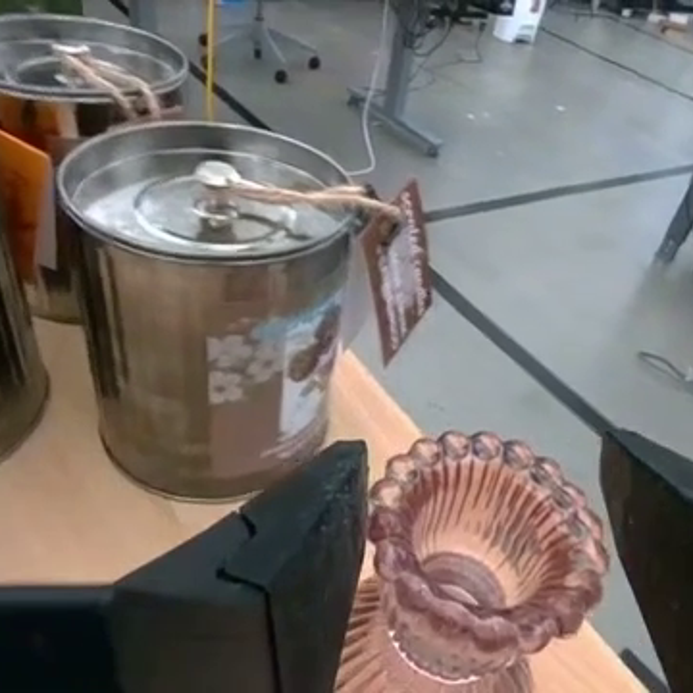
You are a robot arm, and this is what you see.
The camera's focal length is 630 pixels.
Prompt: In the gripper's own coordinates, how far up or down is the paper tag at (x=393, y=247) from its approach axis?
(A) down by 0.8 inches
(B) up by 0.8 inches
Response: B

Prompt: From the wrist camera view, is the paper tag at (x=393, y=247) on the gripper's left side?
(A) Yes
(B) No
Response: A

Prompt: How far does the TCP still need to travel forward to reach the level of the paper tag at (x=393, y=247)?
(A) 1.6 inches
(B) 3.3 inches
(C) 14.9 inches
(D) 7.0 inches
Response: B

